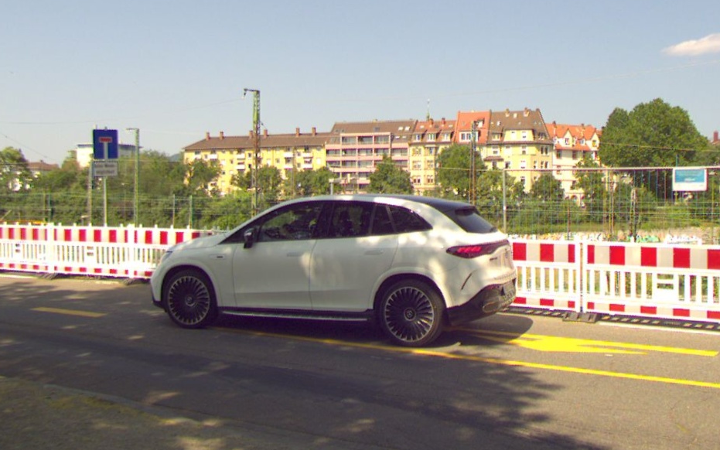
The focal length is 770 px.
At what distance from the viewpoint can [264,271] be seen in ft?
31.0

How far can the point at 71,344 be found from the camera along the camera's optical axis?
29.6ft

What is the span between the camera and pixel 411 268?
8683mm

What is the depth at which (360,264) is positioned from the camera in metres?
8.92

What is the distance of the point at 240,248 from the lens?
964cm

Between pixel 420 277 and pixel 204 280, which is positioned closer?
pixel 420 277

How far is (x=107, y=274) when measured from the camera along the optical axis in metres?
15.3

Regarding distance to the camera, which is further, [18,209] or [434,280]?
[18,209]

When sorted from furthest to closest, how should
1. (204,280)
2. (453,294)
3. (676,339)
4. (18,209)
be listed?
(18,209) → (204,280) → (676,339) → (453,294)

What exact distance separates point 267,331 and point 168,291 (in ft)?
4.81

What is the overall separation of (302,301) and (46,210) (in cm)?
5275

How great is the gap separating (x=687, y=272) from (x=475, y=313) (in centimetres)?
334

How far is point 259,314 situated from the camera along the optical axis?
31.0ft

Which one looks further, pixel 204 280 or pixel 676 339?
pixel 204 280

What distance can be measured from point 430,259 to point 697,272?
151 inches

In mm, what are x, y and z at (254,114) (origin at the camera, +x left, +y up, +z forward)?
(8303, 8401, 60513)

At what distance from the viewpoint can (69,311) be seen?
11.4m

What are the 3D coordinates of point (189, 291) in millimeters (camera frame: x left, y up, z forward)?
(2176, -807, 9858)

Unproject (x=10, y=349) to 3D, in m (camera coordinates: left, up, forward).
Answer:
(4.00, -1.36, 8.84)

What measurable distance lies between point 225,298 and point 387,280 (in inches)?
86.1

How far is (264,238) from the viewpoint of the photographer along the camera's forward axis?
9.50 metres

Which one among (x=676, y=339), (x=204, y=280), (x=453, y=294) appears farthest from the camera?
(x=204, y=280)

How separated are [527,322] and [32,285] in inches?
373
